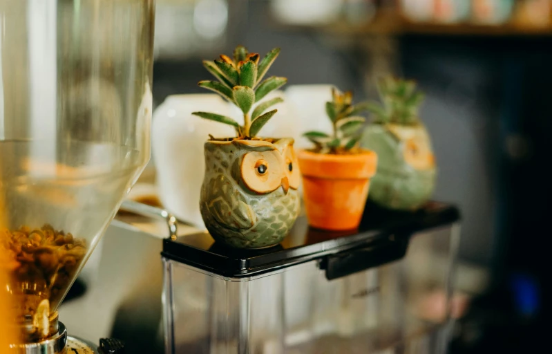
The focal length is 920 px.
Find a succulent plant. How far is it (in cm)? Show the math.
Location: (244, 88)
Opposite edges: (240, 45), (249, 138)
Size in pixels = sqrt((249 - 240)^2 + (138 - 45)^2) = 93 px
Actual size: about 6.4 cm
Distance from the camera = focal length * actual size / size in pixels = 920 * 6.4 / 93 = 63.3 cm
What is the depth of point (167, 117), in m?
0.725
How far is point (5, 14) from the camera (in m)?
0.554
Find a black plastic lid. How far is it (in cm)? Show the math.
Location: (315, 243)
Opposite edges: (164, 256), (458, 218)
Size in pixels = sqrt((458 - 164)^2 + (256 - 218)^2) = 296 px
Actual size: about 22.0 cm
Distance from the camera = focal length * actual size / size in pixels = 920 * 22.0 / 296 = 68.4 cm
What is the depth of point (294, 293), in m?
0.664
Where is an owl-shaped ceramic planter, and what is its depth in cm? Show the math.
Location: (249, 191)
Opposite edges: (244, 247), (255, 141)
Size in pixels = sqrt((255 - 244)^2 + (247 - 141)^2) = 107 px
Actual size: about 7.3 cm
Distance from the camera = focal length * actual size / size in pixels = 920 * 7.3 / 107 = 62.8 cm
